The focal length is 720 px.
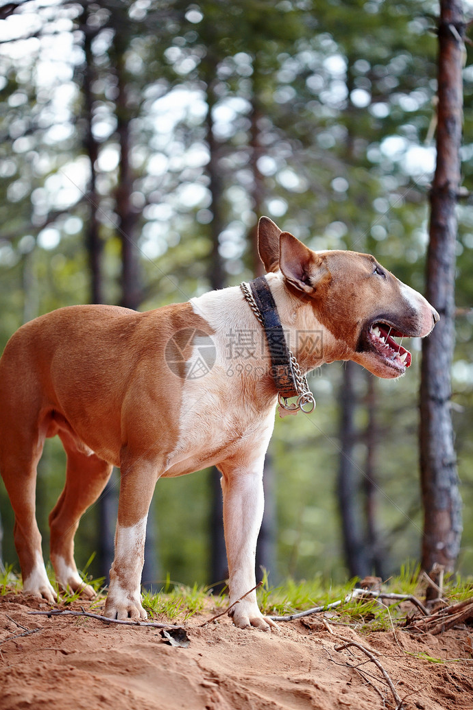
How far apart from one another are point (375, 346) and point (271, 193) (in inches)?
370

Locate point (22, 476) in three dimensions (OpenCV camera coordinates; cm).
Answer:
(-149, 84, 501)

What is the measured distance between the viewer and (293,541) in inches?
1090

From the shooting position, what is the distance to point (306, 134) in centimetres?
1341

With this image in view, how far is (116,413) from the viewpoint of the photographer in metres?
4.47

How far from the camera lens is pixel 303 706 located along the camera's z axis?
10.8 ft

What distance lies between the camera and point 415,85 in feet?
45.9

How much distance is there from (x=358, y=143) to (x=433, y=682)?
12.9 metres

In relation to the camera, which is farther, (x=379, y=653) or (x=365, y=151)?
(x=365, y=151)

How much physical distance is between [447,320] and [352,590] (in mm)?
2346

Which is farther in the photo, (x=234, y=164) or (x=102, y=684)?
(x=234, y=164)

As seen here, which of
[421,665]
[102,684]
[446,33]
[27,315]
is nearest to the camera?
[102,684]

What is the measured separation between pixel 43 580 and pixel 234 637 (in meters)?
1.64

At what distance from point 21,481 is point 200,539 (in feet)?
79.8

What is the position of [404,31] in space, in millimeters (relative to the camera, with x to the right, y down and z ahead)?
(2762, -5298, 11747)

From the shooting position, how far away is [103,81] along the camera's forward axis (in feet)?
45.5

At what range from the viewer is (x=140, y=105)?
1263 centimetres

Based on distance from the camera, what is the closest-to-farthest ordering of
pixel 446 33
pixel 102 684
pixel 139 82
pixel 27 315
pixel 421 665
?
pixel 102 684 < pixel 421 665 < pixel 446 33 < pixel 139 82 < pixel 27 315

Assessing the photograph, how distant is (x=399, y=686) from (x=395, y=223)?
10462 mm

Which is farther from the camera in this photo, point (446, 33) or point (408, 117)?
point (408, 117)

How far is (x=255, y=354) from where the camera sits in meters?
4.28

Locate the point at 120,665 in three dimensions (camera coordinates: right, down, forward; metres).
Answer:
(-0.53, 1.41, 3.27)

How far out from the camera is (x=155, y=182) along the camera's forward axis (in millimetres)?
13595
